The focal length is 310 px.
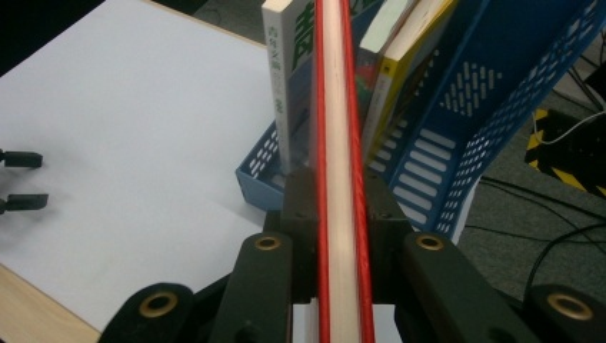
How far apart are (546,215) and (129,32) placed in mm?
1403

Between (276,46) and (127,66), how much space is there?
427mm

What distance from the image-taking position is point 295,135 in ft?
1.270

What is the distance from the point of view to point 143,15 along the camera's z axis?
2.049ft

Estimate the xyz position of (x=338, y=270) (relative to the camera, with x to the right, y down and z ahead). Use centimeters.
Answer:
(0.9, 2.4, 7.5)

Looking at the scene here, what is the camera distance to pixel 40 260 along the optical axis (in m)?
0.402

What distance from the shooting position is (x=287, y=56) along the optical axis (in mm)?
275

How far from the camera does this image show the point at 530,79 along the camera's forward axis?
329mm

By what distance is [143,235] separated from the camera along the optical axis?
42.0 cm

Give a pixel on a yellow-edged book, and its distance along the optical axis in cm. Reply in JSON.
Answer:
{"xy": [392, 86], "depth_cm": 30.0}

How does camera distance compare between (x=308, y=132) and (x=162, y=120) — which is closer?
(x=308, y=132)

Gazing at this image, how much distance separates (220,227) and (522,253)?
3.603ft

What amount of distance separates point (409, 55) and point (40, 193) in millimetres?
522

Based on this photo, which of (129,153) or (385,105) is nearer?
(385,105)

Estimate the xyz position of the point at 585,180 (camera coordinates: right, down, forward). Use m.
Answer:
(1.079, 0.035, 1.178)

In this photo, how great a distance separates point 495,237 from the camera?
1.087 metres

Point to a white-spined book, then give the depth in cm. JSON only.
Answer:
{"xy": [285, 79], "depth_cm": 29.1}

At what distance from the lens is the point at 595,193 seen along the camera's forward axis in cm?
116.2

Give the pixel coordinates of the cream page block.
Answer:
[342, 177]

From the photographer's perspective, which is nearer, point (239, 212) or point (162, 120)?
point (239, 212)
